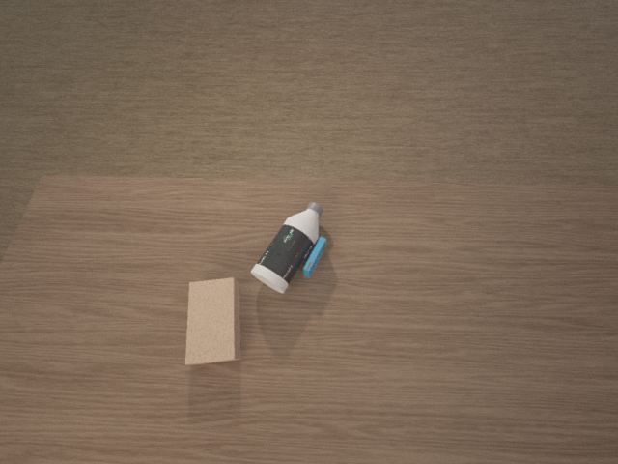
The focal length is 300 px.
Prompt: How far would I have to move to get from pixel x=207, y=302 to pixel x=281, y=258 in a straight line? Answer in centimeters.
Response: 13.9 centimetres

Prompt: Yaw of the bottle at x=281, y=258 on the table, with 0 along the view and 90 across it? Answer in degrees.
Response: 34°

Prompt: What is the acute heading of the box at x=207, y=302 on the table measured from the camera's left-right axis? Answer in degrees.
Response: 84°

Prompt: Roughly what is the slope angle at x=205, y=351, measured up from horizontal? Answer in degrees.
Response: 0°

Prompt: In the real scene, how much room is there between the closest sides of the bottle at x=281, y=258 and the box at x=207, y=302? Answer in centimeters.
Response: 2.9 centimetres

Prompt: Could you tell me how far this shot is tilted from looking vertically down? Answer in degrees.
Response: 24°

